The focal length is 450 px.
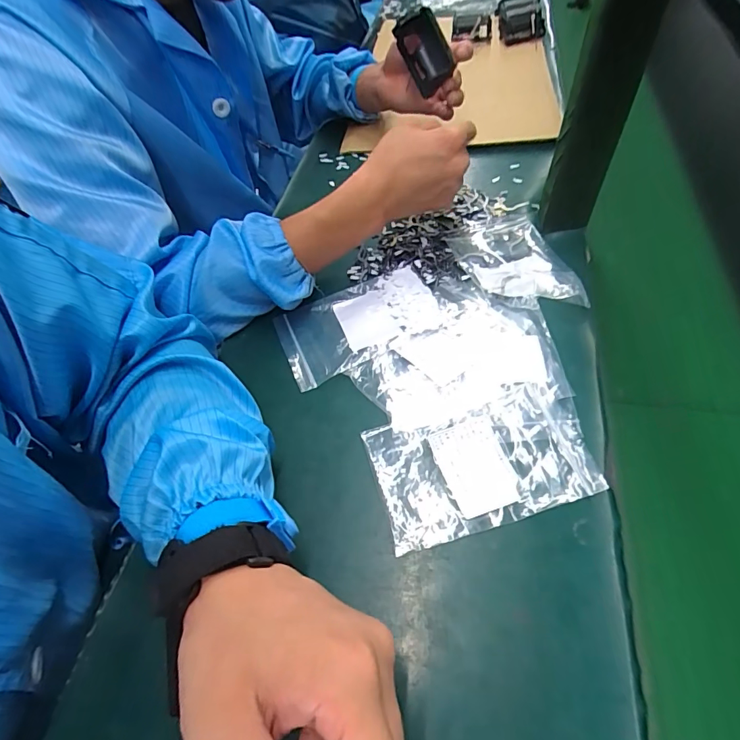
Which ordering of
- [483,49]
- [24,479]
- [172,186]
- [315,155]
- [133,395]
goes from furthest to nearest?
[483,49] → [315,155] → [172,186] → [133,395] → [24,479]

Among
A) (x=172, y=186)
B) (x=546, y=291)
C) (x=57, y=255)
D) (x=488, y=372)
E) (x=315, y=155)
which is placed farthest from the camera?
(x=315, y=155)

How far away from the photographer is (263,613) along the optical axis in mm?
191

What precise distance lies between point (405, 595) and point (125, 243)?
0.369 meters

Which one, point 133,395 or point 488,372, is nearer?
point 133,395

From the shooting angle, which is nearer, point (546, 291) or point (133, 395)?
point (133, 395)

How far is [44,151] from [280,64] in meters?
0.408

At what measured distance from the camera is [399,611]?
0.283 m

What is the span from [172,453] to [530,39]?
845 mm

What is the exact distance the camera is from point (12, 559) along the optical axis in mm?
254

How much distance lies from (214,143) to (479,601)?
0.569 m

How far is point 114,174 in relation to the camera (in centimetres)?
39.3

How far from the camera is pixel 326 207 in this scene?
40.1 cm

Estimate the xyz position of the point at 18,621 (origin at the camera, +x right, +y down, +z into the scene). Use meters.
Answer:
(-0.189, 0.135, 0.239)

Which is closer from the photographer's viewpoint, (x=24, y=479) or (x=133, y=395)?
(x=24, y=479)

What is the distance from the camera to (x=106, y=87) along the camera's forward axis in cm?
40.4

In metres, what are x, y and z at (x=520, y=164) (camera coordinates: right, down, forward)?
(0.186, -0.255, 0.552)

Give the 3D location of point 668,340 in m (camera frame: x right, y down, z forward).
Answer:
(0.375, -0.037, 0.559)

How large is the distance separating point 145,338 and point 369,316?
197 mm

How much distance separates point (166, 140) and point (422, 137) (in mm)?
280

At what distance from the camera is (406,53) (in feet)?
1.556

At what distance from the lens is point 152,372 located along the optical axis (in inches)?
12.42

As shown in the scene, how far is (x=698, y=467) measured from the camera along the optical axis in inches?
14.19
